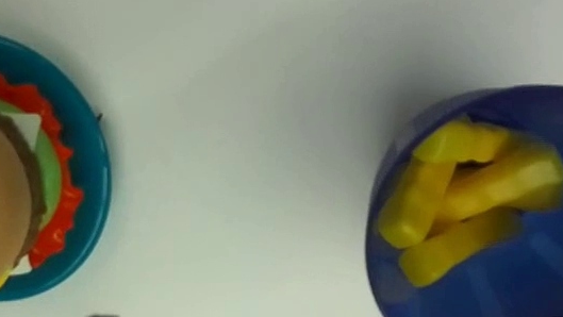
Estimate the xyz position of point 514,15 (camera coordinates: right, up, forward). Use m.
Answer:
(0.073, 0.045, 0.267)

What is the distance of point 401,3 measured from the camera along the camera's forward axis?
0.267m

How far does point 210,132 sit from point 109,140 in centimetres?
3.7

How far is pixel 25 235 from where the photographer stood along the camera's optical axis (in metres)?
0.233

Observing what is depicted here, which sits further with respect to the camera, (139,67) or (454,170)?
(139,67)

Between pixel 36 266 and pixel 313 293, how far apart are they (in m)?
0.101

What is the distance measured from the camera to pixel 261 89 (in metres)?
0.273

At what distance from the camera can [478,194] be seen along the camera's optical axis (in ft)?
0.805

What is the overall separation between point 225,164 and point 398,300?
0.284ft

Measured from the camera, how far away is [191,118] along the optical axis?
27.5 cm

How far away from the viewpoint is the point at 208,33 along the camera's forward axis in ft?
0.882

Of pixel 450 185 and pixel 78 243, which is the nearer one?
pixel 450 185

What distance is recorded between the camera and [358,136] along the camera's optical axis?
10.85 inches

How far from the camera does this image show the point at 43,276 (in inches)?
10.78

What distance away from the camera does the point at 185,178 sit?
27.9 centimetres

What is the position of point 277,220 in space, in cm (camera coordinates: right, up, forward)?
(-0.2, -2.3, 28.2)

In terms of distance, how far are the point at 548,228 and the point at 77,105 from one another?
15.7cm

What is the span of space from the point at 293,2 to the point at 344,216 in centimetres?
7.6

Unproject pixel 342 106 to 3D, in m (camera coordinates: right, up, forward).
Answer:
(0.020, 0.017, 0.274)

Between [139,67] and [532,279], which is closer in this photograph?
[532,279]

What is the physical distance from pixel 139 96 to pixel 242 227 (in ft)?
0.195
